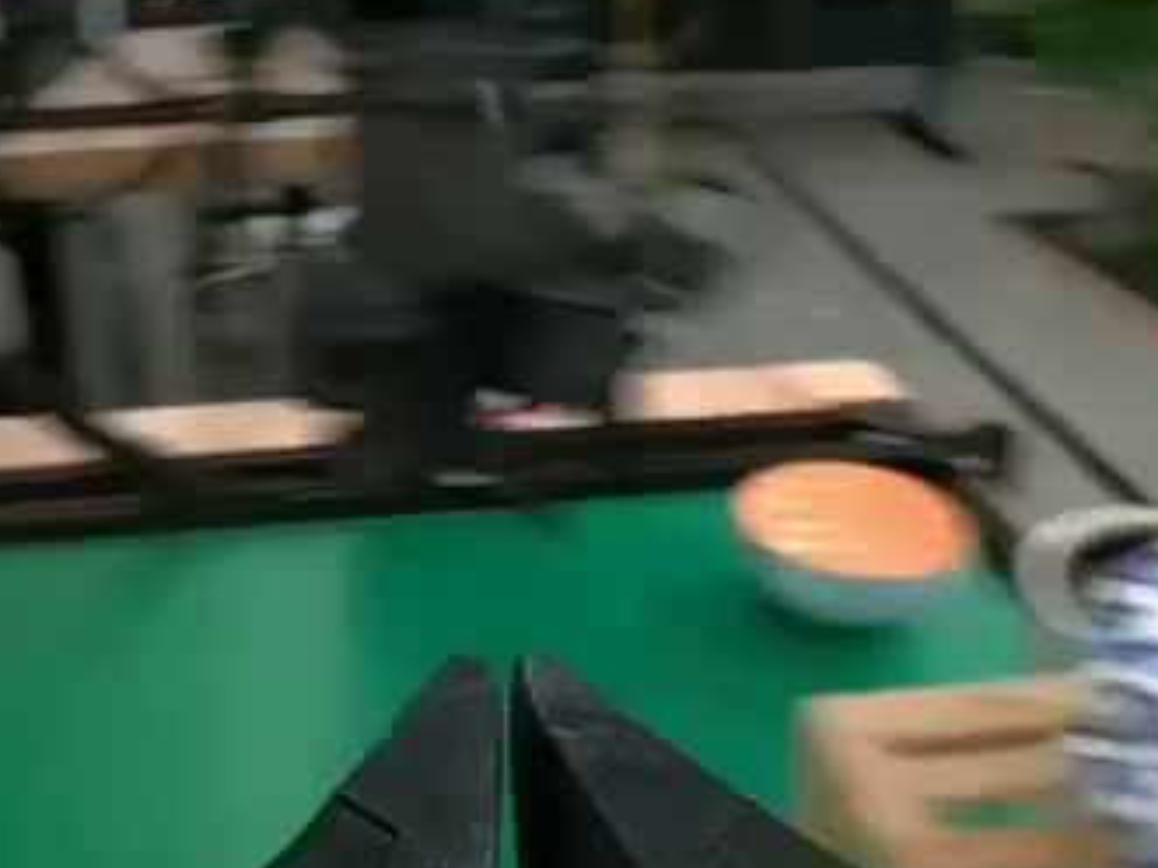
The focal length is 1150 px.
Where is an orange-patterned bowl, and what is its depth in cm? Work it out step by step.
Pixel: (858, 540)
Endpoints: (746, 544), (974, 544)
Apparent span = 974 - 746 = 228 px
Physical span ≈ 12.4 cm
Depth = focal length * physical span / apparent span = 1150 * 12.4 / 228 = 62.5 cm
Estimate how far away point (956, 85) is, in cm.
534.9
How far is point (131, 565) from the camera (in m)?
0.74
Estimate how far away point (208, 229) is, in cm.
314.3
